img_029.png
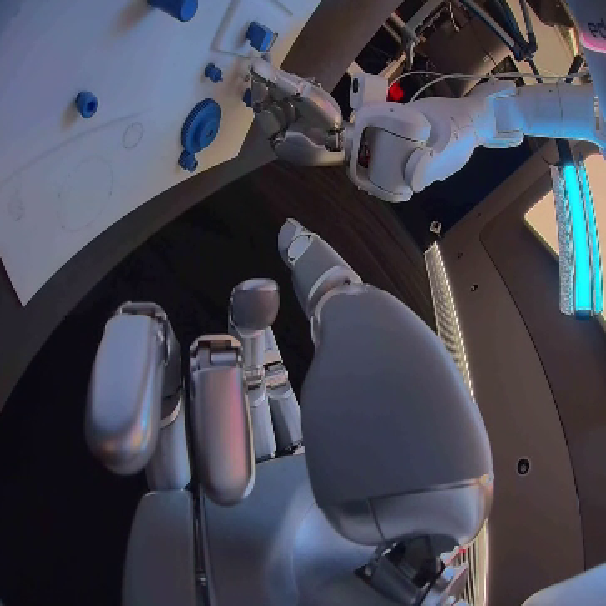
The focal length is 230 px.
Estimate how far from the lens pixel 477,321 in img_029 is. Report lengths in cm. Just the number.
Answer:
158
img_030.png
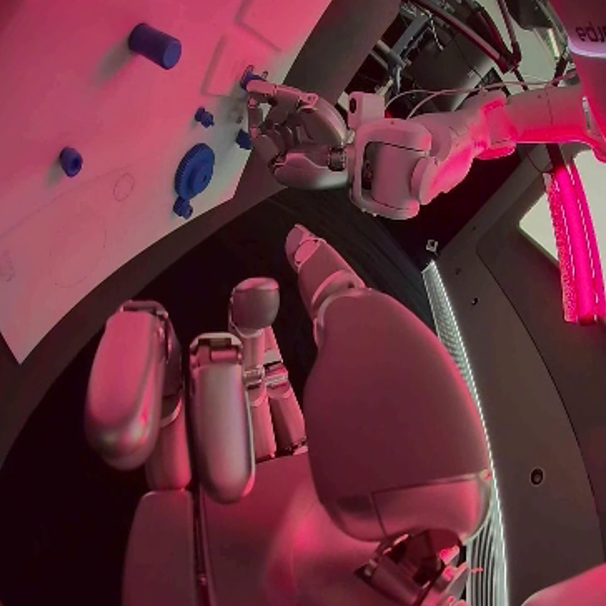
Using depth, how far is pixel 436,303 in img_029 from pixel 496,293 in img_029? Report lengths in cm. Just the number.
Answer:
64
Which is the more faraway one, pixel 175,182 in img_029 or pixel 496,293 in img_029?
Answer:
pixel 496,293 in img_029
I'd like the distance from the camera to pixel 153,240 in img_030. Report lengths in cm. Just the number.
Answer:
26
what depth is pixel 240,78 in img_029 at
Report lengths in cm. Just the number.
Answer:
24
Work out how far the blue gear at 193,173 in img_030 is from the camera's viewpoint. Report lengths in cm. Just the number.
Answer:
24
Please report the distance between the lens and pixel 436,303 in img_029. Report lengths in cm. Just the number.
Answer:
208
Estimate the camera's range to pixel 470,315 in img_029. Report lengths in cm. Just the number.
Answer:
167
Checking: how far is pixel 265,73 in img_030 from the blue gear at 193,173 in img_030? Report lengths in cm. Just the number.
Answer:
14
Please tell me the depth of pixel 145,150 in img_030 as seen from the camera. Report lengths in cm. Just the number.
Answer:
16
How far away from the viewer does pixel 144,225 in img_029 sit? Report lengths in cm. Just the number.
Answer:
28
